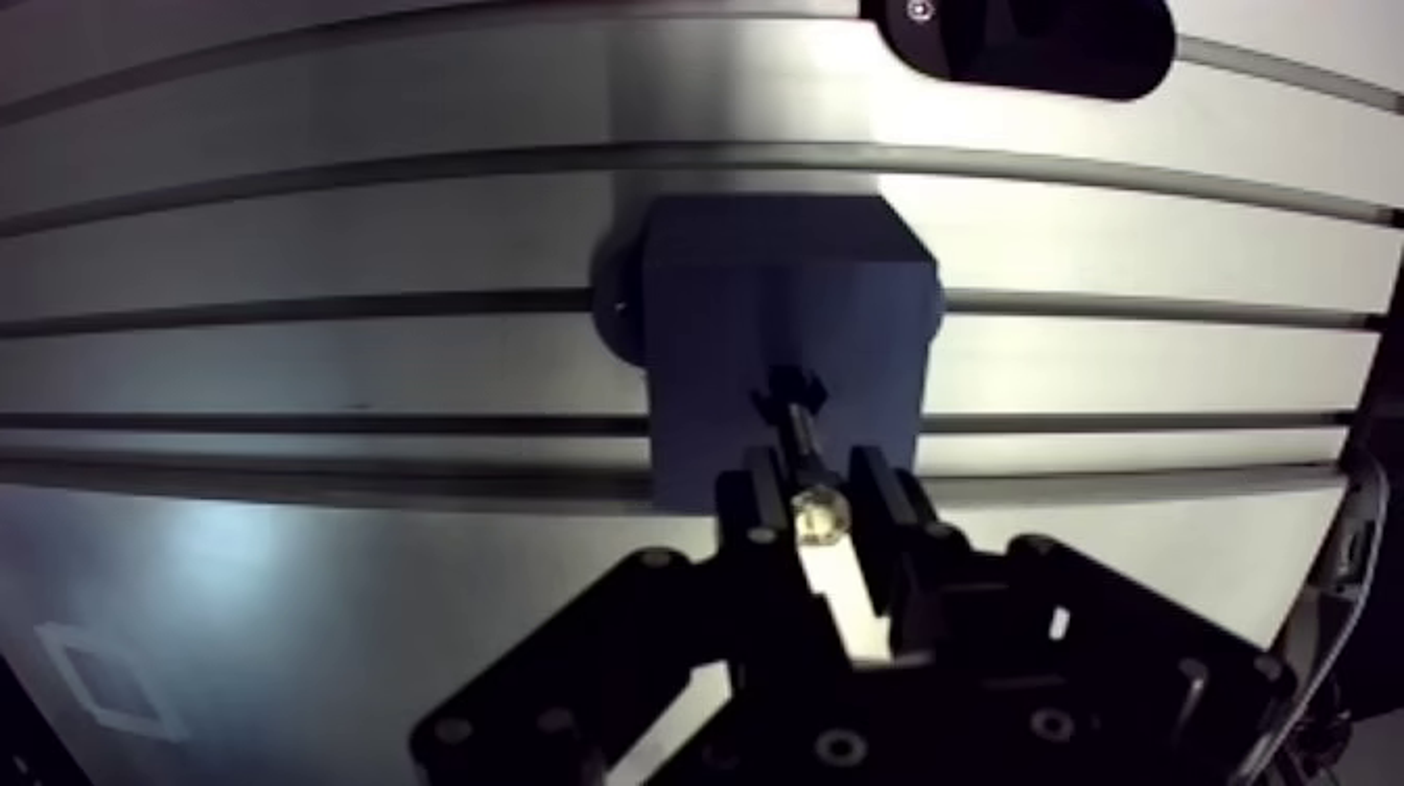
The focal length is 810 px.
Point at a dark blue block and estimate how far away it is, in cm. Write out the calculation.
Pixel: (792, 283)
Endpoints: (644, 355), (926, 345)
Size in the image = √((926 - 644)² + (355 - 345)²) = 282 px
Physical size ≈ 7.4 cm
Distance = focal length · physical size / size in the image = 810 · 7.4 / 282 = 21.3 cm
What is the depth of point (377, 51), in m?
0.234
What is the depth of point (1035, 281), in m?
0.263
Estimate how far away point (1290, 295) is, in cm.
25.7
